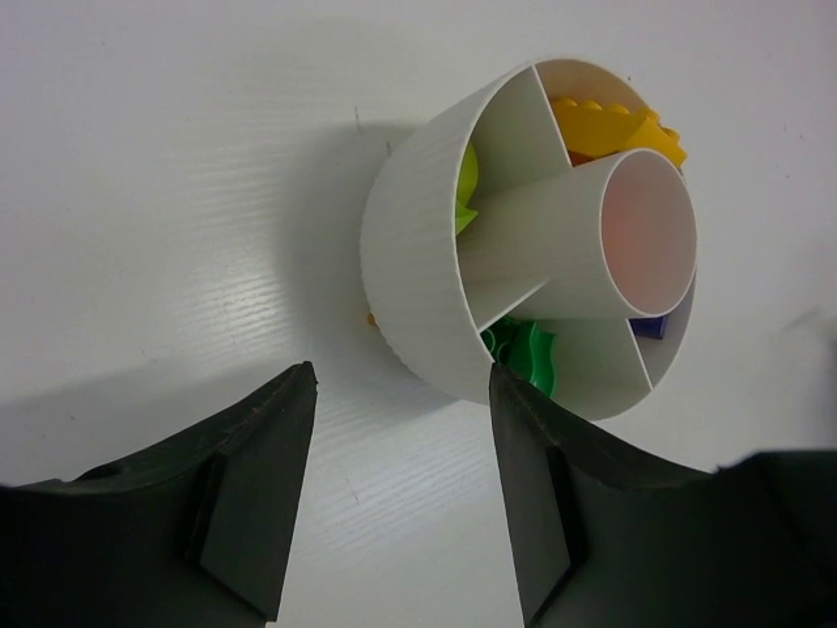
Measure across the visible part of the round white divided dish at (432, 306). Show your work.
Actual size ≈ 13.7 cm
Opposite edges: (366, 207), (692, 256)
Apparent size = √((692 - 366)² + (256 - 207)²) = 330 px
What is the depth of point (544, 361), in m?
0.234
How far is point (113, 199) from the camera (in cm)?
19.8
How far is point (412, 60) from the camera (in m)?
0.273
